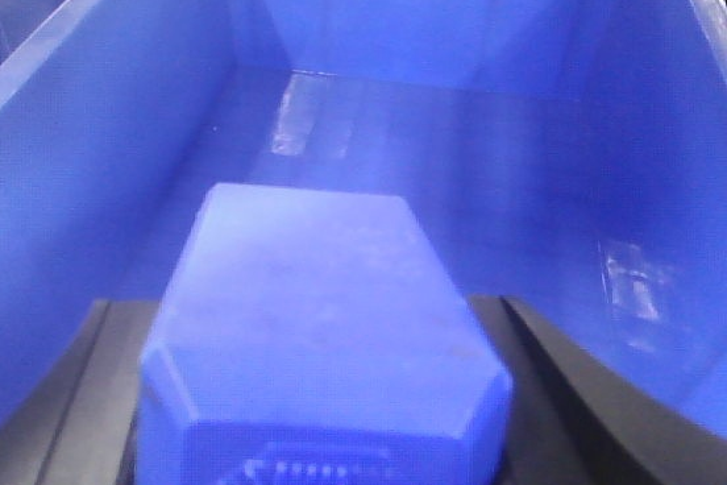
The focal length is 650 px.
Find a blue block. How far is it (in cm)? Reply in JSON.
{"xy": [319, 359], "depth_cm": 7.0}
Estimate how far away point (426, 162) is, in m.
0.504
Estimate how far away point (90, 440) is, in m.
0.074
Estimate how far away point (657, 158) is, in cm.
37.3
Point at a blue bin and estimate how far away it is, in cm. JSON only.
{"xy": [497, 58], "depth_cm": 55.0}
